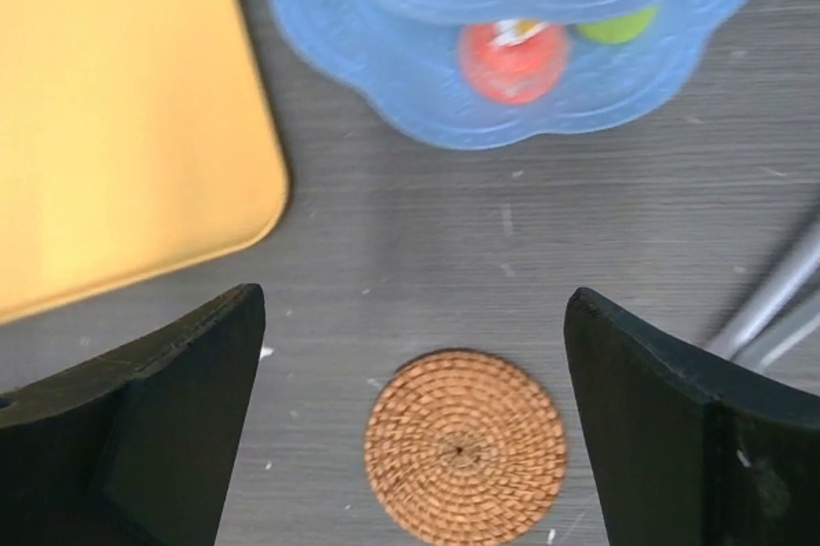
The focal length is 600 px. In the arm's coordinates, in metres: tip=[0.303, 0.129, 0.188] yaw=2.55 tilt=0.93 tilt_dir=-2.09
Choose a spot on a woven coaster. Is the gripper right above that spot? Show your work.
Woven coaster: pixel (464, 433)
Spot straight below the gripper: (449, 279)
Gap right in the image ≈ 0.008 m
Gap up in the image ≈ -0.082 m
Image right, in the arm's axes = (cos(yaw), sin(yaw)) = (cos(2.55), sin(2.55)) = (-0.830, 0.558)
Image up, in the arm's axes = (-sin(yaw), cos(yaw)) = (-0.558, -0.830)
Move = gap right · image right + gap up · image up = 0.008 · (-0.830, 0.558) + (-0.082) · (-0.558, -0.830) = (0.039, 0.073) m
Goal = tip + move = (0.303, 0.129) + (0.039, 0.073) = (0.342, 0.202) m
Distance to move = √(0.039² + 0.073²) = 0.083 m
Lined up (within 0.02 m)? 0.083 ≥ 0.02, so no
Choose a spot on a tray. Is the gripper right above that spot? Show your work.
Tray: pixel (87, 158)
Spot straight below the gripper: (449, 279)
Gap right in the image ≈ -0.204 m
Gap up in the image ≈ 0.069 m
Image right, in the arm's axes = (cos(yaw), sin(yaw)) = (cos(2.55), sin(2.55)) = (-0.830, 0.558)
Image up, in the arm's axes = (-sin(yaw), cos(yaw)) = (-0.558, -0.830)
Move = gap right · image right + gap up · image up = -0.204 · (-0.830, 0.558) + 0.069 · (-0.558, -0.830) = (0.131, -0.171) m
Goal = tip + move = (0.303, 0.129) + (0.131, -0.171) = (0.434, -0.042) m
Distance to move = √(0.131² + (-0.171)²) = 0.215 m
Lined up (within 0.02 m)? 0.215 ≥ 0.02, so no
